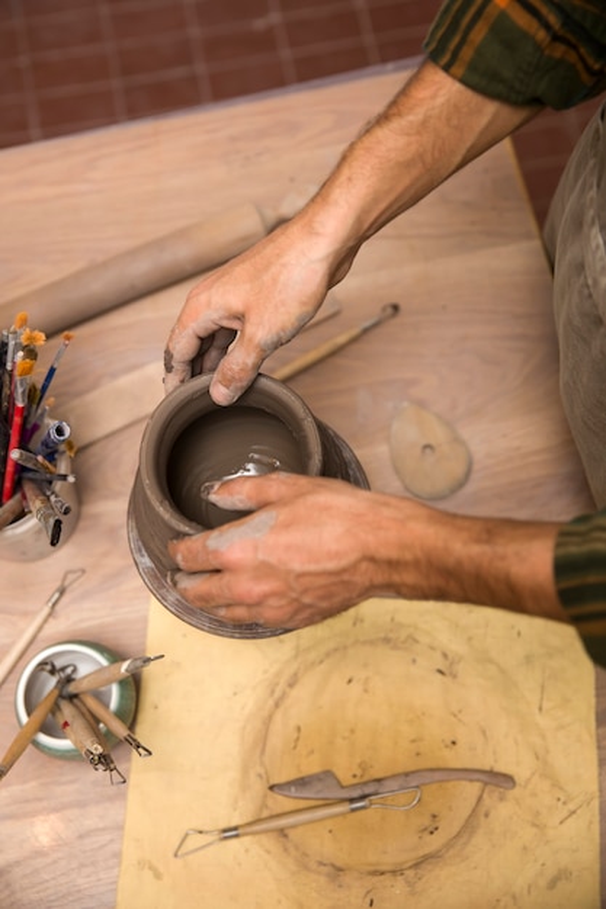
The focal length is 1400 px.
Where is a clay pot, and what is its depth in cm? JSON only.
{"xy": [215, 456], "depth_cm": 110.1}
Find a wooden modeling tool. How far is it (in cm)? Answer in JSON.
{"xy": [334, 344], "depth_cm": 127.4}
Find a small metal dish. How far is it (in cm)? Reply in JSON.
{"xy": [45, 683], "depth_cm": 115.4}
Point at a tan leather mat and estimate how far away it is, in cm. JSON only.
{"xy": [362, 735], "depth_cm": 117.5}
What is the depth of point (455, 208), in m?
1.344
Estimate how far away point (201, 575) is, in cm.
103.7
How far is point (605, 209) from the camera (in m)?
1.155
